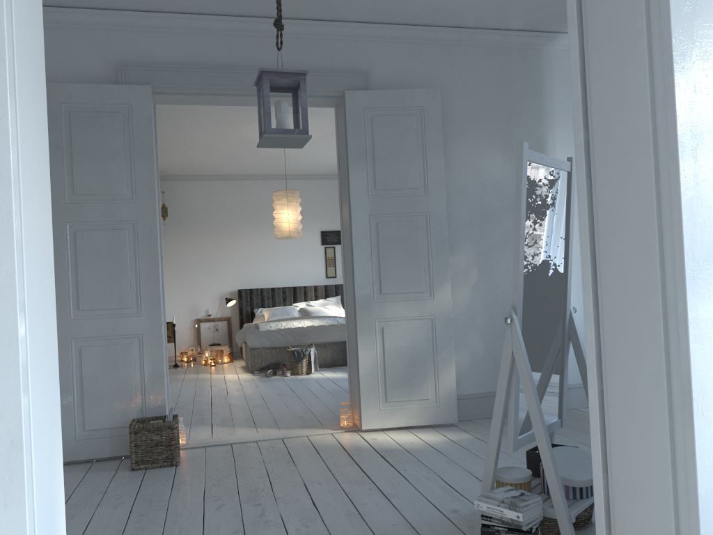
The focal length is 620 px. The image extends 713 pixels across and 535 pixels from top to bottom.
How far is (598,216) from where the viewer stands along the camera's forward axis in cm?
157

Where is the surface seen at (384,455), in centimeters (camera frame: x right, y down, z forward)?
(17, 104, 362)

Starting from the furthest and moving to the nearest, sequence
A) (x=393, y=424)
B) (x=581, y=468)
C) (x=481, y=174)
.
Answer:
1. (x=481, y=174)
2. (x=393, y=424)
3. (x=581, y=468)

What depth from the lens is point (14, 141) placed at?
39.7 inches

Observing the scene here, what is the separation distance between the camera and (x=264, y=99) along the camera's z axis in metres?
2.85

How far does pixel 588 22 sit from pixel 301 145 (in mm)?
1707

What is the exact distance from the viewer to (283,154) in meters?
8.32

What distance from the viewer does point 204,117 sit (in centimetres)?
636

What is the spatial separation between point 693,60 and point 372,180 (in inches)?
119

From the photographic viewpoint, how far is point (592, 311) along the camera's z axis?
162 cm

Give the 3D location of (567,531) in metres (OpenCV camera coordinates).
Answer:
(0.72, 0.87, 2.12)

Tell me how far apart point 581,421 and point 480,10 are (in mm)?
2870

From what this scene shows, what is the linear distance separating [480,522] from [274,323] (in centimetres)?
556

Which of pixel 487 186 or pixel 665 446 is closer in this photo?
pixel 665 446

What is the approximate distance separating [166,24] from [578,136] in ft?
10.6

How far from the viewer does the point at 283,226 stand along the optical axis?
6.89 m

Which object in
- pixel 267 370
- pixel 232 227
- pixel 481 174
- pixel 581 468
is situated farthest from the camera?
pixel 232 227

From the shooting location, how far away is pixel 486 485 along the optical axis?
232 cm

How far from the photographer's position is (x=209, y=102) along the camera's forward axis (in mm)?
4252

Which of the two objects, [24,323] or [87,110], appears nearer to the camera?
[24,323]

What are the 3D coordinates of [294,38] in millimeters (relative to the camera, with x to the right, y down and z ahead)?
(-428, -1649, 4241)

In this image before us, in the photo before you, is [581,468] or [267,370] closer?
[581,468]

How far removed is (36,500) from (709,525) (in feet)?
4.32
